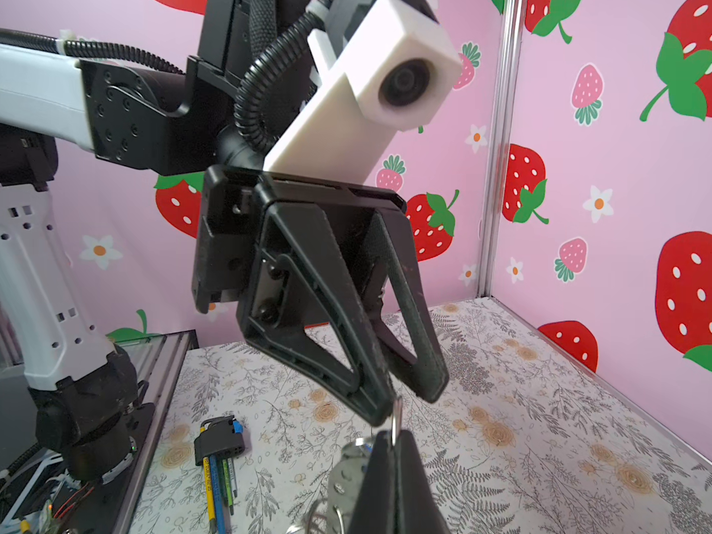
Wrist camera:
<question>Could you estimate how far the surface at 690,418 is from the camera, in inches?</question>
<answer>roughly 17.9 in</answer>
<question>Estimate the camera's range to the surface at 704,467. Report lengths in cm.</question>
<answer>roughly 41.0 cm</answer>
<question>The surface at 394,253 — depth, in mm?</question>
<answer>roughly 151 mm</answer>
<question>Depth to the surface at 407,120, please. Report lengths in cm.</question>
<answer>roughly 12.5 cm</answer>
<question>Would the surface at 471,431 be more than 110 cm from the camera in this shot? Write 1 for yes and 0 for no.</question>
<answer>0</answer>
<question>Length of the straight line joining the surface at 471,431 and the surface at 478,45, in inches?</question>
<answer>roughly 28.9 in</answer>
